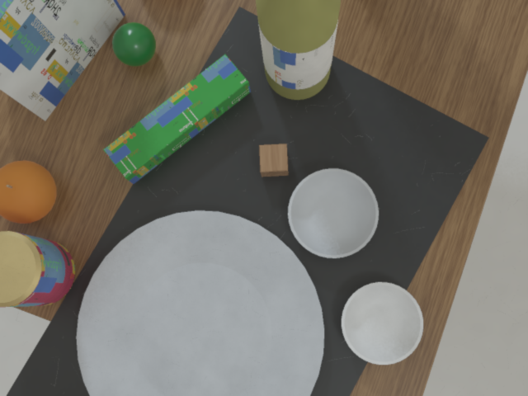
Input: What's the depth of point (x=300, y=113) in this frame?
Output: About 30.5in.
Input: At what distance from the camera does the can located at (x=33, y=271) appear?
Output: About 25.6in.
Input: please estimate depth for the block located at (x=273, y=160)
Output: About 29.0in.
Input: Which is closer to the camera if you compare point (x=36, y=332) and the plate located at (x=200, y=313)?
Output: The plate located at (x=200, y=313).
